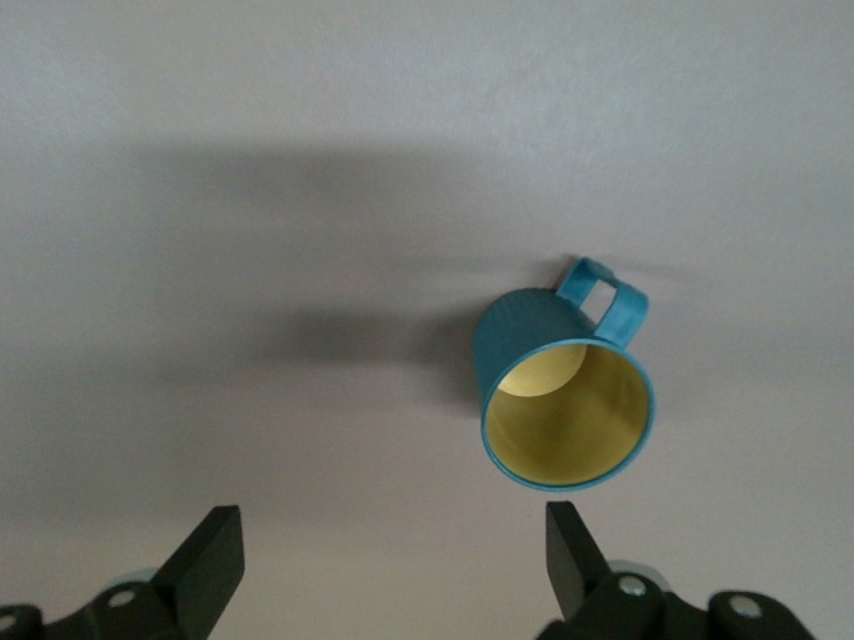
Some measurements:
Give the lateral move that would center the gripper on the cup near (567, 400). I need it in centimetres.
Should be 9.7 centimetres to the right.
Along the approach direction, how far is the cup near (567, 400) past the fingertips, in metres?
0.154 metres or so.
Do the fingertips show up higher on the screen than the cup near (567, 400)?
No.
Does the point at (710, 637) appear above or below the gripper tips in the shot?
In the shot, the point at (710, 637) is below the gripper tips.
